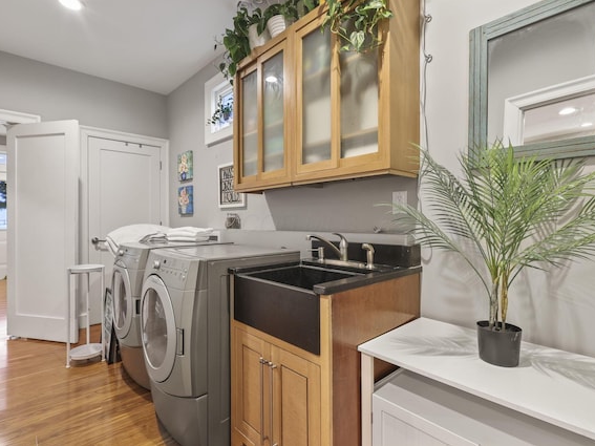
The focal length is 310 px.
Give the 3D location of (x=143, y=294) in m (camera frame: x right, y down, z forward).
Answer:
(-0.92, 0.42, 1.82)

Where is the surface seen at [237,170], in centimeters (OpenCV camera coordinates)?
(-42, -37, 218)

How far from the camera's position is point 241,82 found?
7.02ft

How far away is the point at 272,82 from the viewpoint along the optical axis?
74.8 inches

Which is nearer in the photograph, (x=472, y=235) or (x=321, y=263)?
(x=472, y=235)

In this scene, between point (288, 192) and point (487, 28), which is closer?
point (487, 28)

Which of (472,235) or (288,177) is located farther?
(288,177)

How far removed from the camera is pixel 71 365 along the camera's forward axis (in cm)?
245

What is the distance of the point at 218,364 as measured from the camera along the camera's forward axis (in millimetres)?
1511

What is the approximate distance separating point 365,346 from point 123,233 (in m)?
2.35

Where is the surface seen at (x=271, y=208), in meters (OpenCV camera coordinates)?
(-0.21, -0.11, 2.41)

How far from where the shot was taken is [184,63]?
3200 mm

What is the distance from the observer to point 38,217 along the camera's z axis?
9.86ft

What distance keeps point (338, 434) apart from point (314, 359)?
273mm

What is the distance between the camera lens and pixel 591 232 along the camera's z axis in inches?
43.8

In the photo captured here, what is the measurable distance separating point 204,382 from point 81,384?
1351mm

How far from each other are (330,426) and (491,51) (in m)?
1.59

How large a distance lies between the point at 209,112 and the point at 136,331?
7.13ft

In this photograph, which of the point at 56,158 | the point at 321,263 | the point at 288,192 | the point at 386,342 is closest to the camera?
the point at 386,342

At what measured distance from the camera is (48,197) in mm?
3004

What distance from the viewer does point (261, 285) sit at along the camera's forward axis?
1.36 metres

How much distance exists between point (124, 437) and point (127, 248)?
1126mm

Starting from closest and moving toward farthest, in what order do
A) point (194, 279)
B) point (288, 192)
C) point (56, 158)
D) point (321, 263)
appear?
point (194, 279), point (321, 263), point (288, 192), point (56, 158)
